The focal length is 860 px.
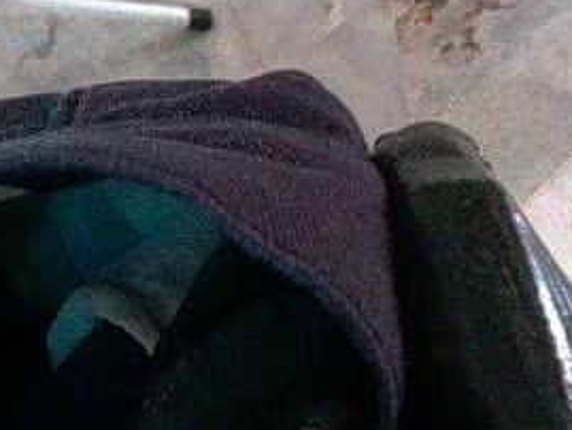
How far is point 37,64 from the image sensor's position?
1.022 meters

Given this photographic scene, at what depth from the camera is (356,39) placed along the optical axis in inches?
39.39

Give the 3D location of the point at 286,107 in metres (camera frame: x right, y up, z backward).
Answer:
(0.000, 0.012, -0.093)

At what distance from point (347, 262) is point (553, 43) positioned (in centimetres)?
98.6

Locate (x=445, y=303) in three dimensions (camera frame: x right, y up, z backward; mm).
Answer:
(11, -6, -61)

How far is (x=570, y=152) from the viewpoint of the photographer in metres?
0.916

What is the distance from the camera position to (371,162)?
8.2 centimetres

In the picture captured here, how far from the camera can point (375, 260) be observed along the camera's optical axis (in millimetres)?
66

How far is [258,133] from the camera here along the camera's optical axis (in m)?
0.082

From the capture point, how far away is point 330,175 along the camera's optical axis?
7.3 centimetres

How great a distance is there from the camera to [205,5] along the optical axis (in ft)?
3.415

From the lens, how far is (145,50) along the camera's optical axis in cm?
101.7

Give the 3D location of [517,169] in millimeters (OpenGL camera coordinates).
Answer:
(245, 49, -914)
